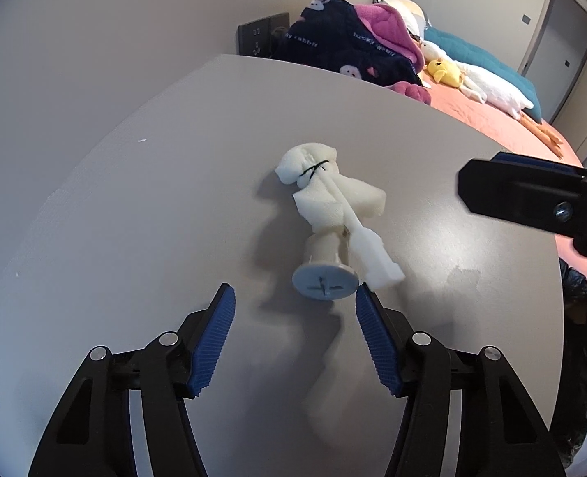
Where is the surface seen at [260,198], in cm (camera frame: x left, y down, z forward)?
(2.1, -2.6, 16.4)

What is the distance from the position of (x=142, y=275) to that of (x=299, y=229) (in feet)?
0.329

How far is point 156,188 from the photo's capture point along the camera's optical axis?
0.164 meters

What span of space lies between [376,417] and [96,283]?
18.2 centimetres

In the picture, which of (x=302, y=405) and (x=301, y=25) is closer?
(x=302, y=405)

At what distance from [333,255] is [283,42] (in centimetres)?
44.8

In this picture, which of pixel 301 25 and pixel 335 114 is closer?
pixel 335 114

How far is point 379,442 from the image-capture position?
3.68 inches

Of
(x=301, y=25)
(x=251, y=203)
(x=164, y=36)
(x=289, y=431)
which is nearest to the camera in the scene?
(x=289, y=431)

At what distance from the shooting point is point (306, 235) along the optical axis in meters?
0.152

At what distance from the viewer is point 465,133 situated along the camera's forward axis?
23.4 cm

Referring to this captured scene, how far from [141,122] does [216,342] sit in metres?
0.236

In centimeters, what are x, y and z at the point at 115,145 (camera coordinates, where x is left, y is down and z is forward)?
(17.3, -8.8, 18.9)

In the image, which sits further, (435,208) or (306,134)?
(306,134)

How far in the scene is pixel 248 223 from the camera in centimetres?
15.4

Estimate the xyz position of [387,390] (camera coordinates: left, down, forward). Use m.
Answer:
(-0.048, 0.080, 0.109)

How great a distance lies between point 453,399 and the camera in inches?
4.06

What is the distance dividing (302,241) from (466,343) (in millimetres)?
124

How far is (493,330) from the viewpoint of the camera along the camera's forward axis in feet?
0.403

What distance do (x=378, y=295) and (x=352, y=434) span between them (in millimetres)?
79

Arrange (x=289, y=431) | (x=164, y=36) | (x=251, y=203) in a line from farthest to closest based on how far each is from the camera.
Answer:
1. (x=164, y=36)
2. (x=251, y=203)
3. (x=289, y=431)

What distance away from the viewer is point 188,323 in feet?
0.279

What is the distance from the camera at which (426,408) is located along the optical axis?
0.044 metres
